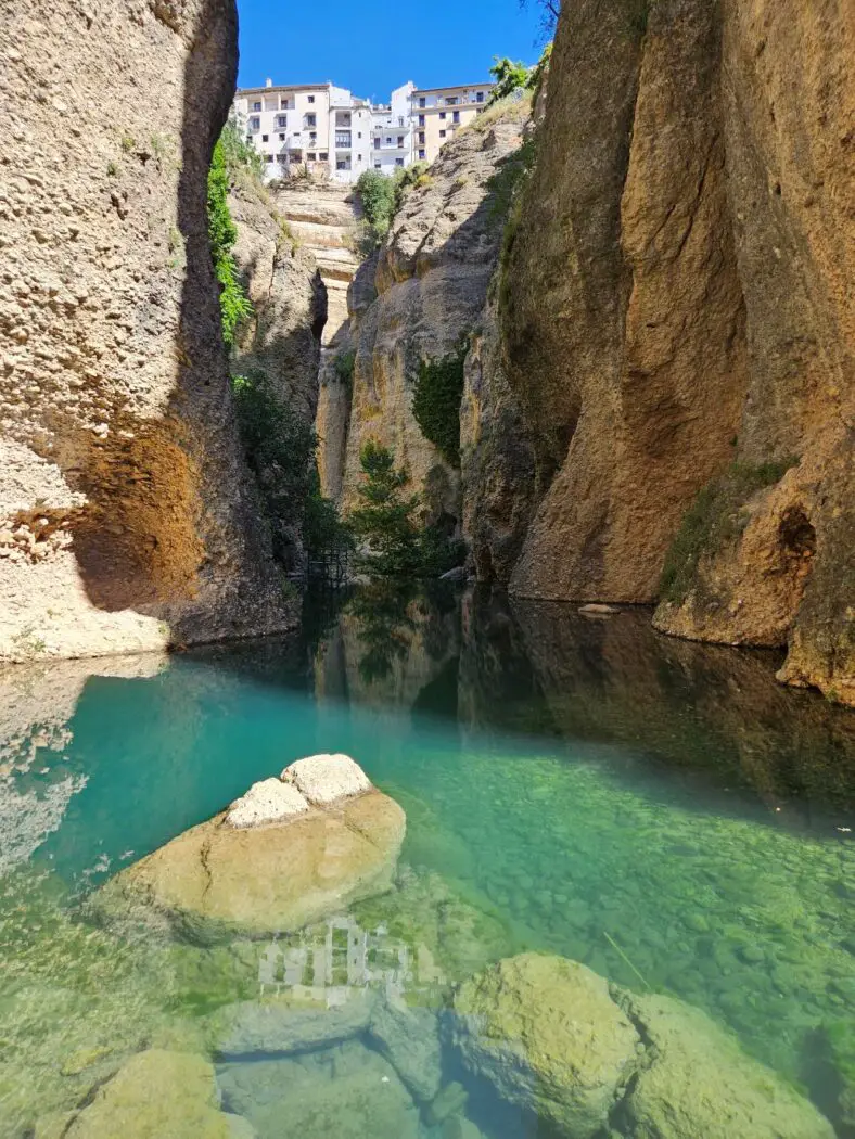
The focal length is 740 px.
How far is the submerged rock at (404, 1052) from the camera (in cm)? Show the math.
Endpoints: (376, 999), (441, 1081)
True span ≈ 37.2 cm
Span in the image = √((441 - 376)² + (1081 - 999)²) = 105 px
Distance = focal length · true span / span in the image = 740 · 37.2 / 105 = 262.2 cm
